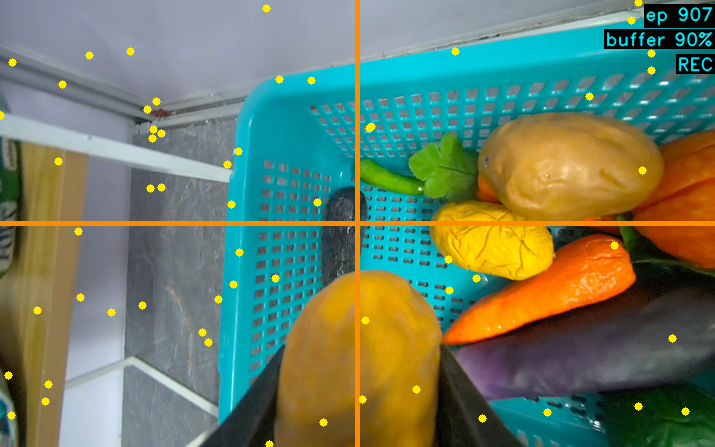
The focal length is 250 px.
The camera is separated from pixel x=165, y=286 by 37.0 centimeters.
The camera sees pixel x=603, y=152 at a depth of 11.9 centimeters.
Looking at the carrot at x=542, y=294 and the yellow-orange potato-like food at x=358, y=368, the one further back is the carrot.
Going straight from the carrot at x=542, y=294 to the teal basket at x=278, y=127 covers 22.2 centimeters.
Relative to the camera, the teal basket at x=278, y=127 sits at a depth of 19.1 centimeters.
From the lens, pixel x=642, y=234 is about 15.3 centimeters away.
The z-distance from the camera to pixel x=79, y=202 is 16.9 centimeters.
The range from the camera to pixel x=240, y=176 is 18.3 centimeters.
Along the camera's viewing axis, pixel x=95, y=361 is 40.3 centimeters out.
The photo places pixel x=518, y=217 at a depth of 16.1 centimeters.
